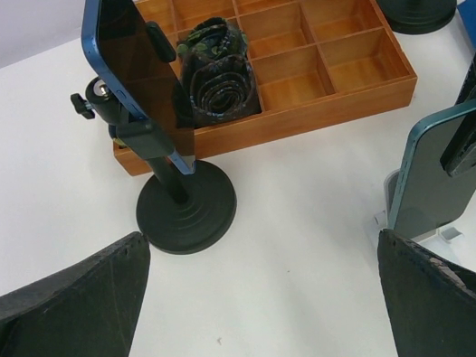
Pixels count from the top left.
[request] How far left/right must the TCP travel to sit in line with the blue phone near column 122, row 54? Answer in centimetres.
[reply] Looks like 8 centimetres left.
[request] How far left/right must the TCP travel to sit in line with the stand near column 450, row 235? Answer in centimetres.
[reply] Looks like 18 centimetres right.
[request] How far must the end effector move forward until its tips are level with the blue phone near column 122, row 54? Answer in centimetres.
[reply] Looks like 11 centimetres.
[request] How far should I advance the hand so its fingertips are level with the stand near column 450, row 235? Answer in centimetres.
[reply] Around 13 centimetres to go.
